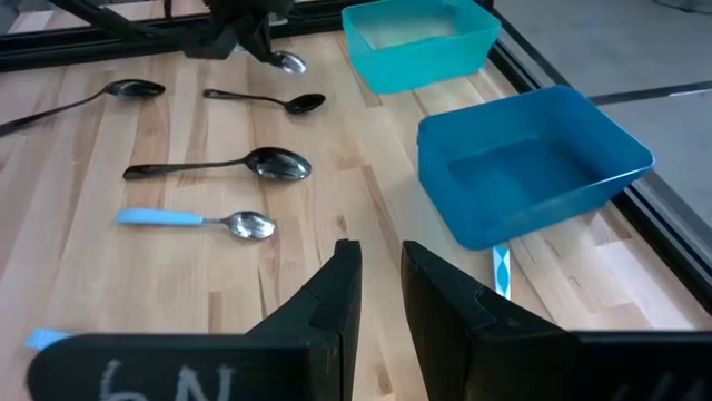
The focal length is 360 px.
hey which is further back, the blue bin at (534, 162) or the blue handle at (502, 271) blue bin
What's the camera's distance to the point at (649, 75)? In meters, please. 1.918
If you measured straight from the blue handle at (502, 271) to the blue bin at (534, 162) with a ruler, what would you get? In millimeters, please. 154
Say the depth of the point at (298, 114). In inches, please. 17.9
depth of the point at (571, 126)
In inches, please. 15.3
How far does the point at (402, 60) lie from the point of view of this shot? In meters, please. 0.444
